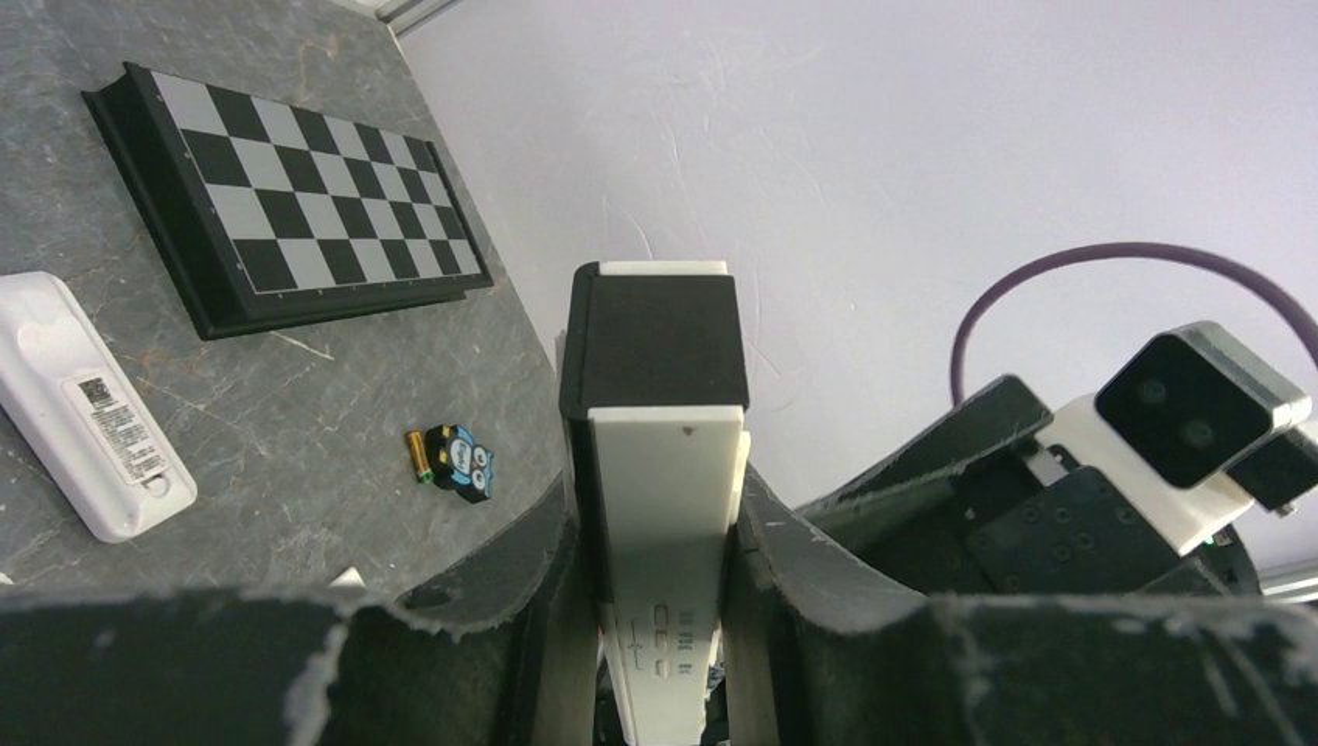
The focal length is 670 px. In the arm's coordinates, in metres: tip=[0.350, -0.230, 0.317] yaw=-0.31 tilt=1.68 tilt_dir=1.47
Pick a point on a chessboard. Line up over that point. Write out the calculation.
Chessboard: at (299, 209)
Where the gripper would land: left of the image
Offset right in the image ≈ -0.050 m (measured in the arm's xy plane; from this camera angle, the point appears right of the landing spot)
Offset up in the image ≈ 0.336 m
Image right, in the arm's axes = (cos(yaw), sin(yaw)) = (cos(-0.31), sin(-0.31)) = (0.952, -0.305)
Image up, in the arm's axes = (-sin(yaw), cos(yaw)) = (0.305, 0.952)
Move = offset right × image right + offset up × image up = -0.050 × (0.952, -0.305) + 0.336 × (0.305, 0.952) = (0.055, 0.335) m
Target = tip + move = (0.350, -0.230) + (0.055, 0.335) = (0.405, 0.105) m
Distance to move = √(0.055² + 0.335²) = 0.339 m
Lined up before moving (within 0.02 m)? 0.339 ≥ 0.02, so no
